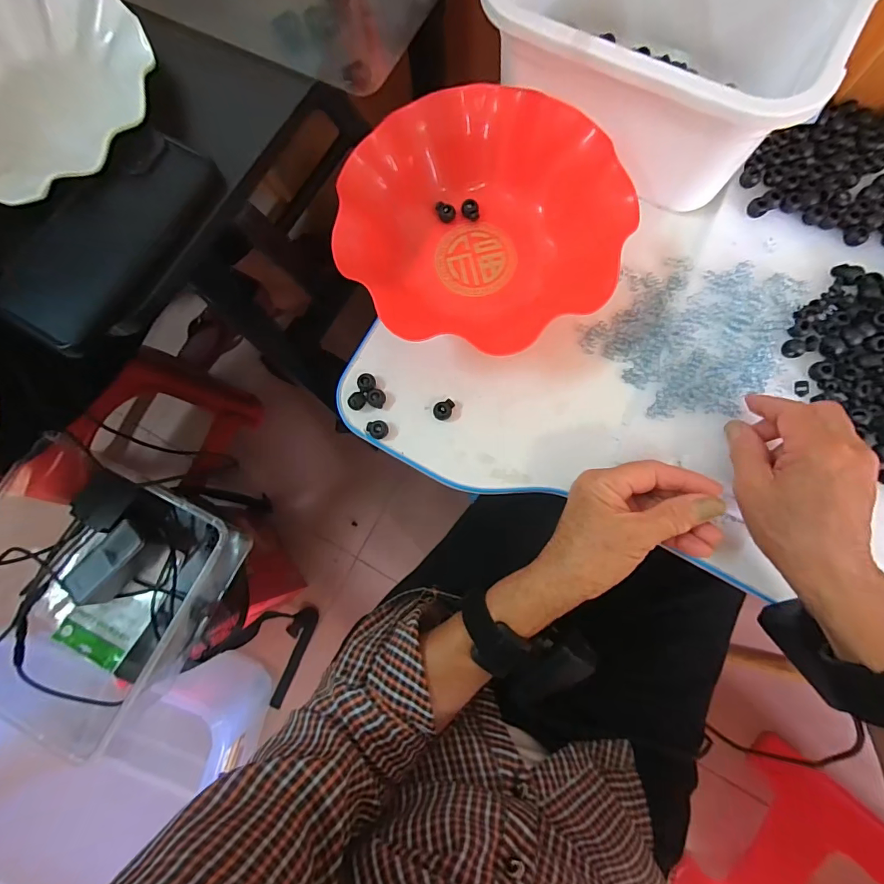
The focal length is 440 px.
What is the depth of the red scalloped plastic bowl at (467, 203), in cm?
37.0
